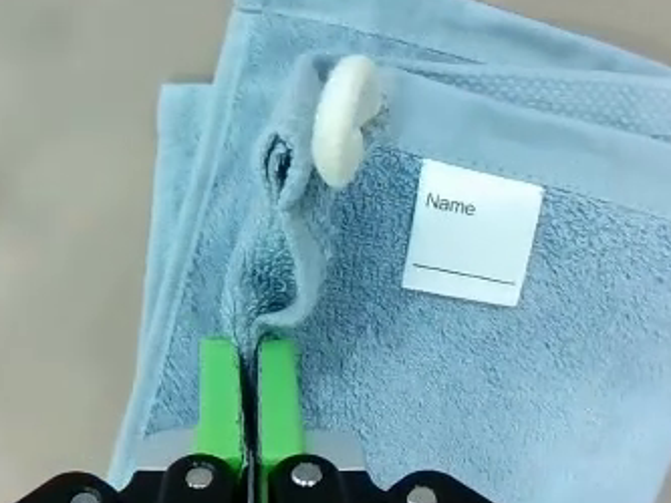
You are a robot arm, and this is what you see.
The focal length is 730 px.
i need the depth for the towel at pixel (553, 349)
Tell me briefly.
Answer:
I'd estimate 0.188m.
Is pixel (142, 236) nearer to the point the photo was taken from than pixel (464, 337)? (Y/N)
Answer:
N
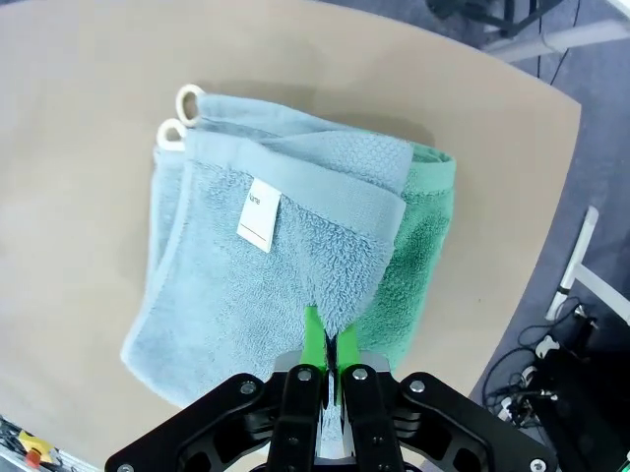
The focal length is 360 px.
i need the depth for pixel (569, 103)
Tell me briefly.
Answer:
I'd estimate 0.216m.
Is the blue-grey towel at pixel (245, 275) nearer to the point the photo was taken from than the green towel at pixel (419, 265)? (Y/N)
Answer:
Y
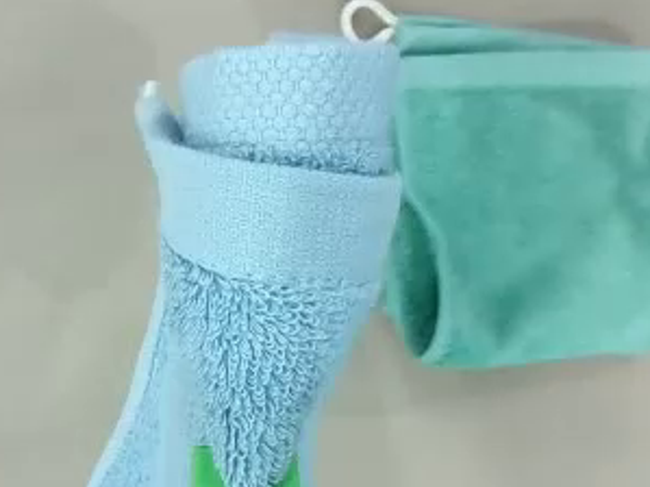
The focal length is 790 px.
i need the depth for pixel (205, 388)
Tell me briefly.
Answer:
I'd estimate 0.129m.
Is the green towel at pixel (529, 192) nearer to the point the photo was taken from than the blue towel at pixel (246, 248)? (Y/N)
Answer:
N
